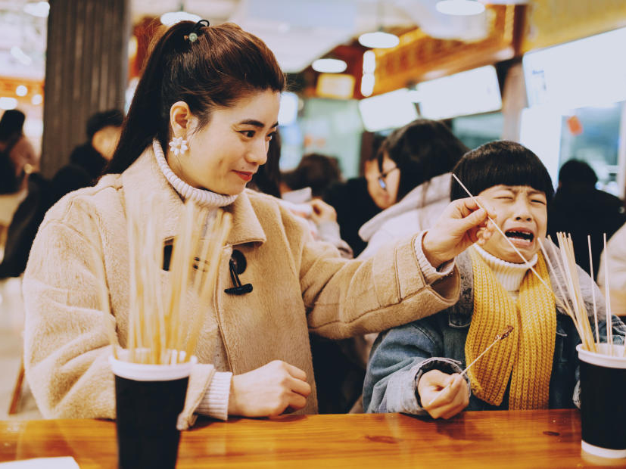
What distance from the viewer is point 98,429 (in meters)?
0.93

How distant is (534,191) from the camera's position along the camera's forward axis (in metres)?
1.45

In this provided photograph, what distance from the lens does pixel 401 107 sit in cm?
869

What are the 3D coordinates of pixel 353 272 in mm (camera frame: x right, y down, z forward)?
(92, 88, 1436)

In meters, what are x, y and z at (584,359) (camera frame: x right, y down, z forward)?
(0.39, 0.18, 0.91)

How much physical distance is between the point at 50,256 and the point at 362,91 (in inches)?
358

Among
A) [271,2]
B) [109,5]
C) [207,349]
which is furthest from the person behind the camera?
[271,2]

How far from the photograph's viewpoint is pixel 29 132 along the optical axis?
532 inches

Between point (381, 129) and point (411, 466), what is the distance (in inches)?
351

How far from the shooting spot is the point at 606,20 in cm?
485

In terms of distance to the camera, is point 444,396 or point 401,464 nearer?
point 401,464

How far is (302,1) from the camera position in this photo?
693cm

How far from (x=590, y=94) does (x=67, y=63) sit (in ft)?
13.1

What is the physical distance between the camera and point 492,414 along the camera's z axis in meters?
1.12

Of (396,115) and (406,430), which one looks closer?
(406,430)

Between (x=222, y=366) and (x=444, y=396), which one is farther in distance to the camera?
(x=222, y=366)

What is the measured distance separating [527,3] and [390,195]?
4186 millimetres

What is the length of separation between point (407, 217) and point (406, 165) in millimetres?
230

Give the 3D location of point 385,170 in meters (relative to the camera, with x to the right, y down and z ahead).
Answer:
(0.32, -0.28, 2.73)

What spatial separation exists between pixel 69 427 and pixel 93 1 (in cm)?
397

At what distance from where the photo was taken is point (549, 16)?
18.3 ft

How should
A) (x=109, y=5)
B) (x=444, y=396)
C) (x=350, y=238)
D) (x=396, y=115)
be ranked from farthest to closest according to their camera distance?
(x=396, y=115)
(x=109, y=5)
(x=350, y=238)
(x=444, y=396)

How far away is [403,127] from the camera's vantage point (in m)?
2.49
